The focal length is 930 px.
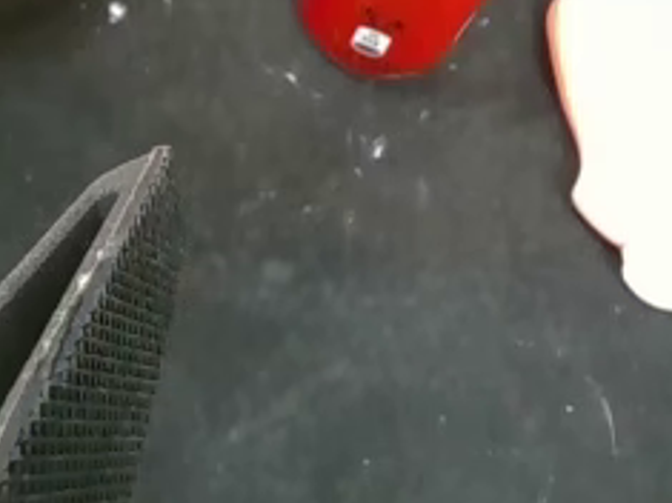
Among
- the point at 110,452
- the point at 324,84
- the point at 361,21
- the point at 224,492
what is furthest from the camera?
the point at 324,84

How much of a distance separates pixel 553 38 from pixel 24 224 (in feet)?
0.580

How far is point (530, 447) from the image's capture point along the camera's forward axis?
275 mm

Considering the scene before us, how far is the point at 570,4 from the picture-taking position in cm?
30.5

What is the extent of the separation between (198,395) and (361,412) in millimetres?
45

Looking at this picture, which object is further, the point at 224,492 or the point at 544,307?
the point at 544,307

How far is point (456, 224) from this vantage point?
0.958ft

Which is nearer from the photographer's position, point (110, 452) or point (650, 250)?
point (110, 452)

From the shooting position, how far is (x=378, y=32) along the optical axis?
0.276 meters

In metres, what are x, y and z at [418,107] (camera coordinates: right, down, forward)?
(0.028, -0.048, 0.302)

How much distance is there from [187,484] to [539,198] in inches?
5.55

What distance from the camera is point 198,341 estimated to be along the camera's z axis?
262 mm

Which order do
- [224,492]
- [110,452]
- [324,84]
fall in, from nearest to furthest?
[110,452] → [224,492] → [324,84]

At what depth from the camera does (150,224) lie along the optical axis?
0.359 feet

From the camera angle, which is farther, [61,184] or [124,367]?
[61,184]

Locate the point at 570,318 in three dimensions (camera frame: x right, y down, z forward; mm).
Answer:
(76, 21, 292)

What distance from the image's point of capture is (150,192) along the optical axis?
0.362 ft

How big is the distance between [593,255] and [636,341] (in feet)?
0.103

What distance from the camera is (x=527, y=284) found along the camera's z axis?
0.291 metres

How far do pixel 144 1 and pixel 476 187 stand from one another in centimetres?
11.9

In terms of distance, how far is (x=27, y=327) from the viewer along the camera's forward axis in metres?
0.092

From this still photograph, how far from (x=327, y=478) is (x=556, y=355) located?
82mm

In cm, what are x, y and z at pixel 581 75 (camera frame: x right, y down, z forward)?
(8.2, -5.9, 29.8)
